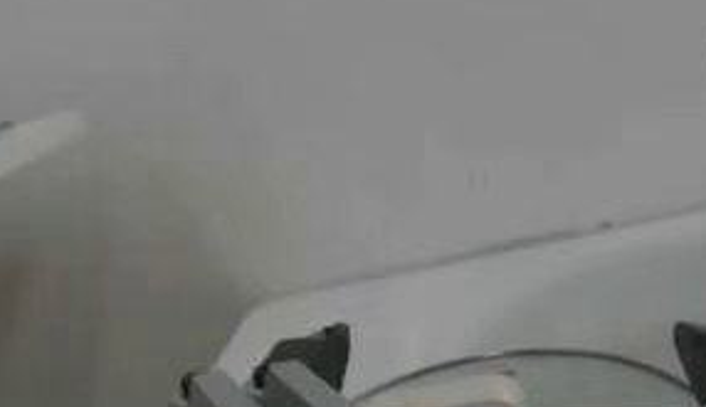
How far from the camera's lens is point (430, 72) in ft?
2.184

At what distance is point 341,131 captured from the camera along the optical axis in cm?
69.6

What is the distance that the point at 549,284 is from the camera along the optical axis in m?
0.613

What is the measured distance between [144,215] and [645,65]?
17.84 inches

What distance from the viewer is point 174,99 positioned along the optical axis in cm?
71.3

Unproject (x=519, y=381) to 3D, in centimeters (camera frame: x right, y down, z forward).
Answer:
(10.3, 10.8, 49.6)

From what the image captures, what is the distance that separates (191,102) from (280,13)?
110 millimetres

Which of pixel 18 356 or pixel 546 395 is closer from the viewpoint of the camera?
pixel 546 395

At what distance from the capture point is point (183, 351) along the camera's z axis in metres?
0.791

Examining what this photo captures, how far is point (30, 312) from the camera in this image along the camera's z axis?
803 millimetres

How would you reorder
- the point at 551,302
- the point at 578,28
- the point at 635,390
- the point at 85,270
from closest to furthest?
the point at 635,390, the point at 551,302, the point at 578,28, the point at 85,270

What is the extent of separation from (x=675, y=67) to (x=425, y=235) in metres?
0.256

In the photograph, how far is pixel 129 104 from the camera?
720mm

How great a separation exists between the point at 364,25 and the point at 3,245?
0.388 metres

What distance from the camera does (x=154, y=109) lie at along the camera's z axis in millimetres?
718

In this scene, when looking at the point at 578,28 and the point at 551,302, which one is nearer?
the point at 551,302

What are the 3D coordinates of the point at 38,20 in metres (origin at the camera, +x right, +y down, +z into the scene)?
(-0.259, -0.154, 0.710)

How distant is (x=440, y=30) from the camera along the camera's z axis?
0.653 meters

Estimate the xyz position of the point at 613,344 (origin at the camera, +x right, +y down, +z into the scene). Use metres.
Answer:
(0.167, 0.090, 0.507)

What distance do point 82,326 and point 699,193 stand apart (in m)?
0.571

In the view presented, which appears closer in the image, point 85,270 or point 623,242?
point 623,242

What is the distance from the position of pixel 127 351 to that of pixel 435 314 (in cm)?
32.7

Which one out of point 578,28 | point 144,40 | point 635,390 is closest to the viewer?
point 635,390
